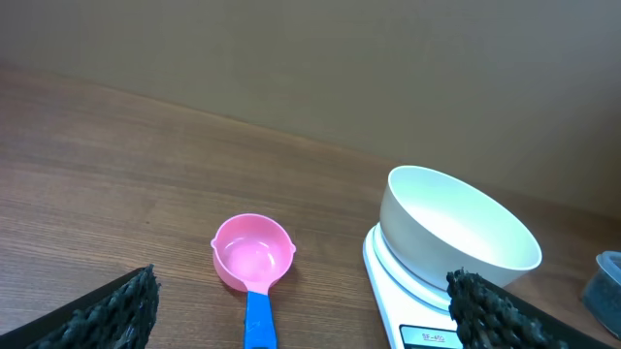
Distance-wise, which is closer to the fingertips: the white bowl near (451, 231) or the scoop near (253, 246)? Return JSON.
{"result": "scoop"}
i need the depth for the white scale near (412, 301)
(Unit: centimetres) Return JSON.
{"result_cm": 30.7}
Which vertical adjustment, up or down in the camera picture, aims the jaws straight at the white scale? Return JSON.
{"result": "down"}
left or right to line up w/ the white scale? Return JSON.
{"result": "right"}
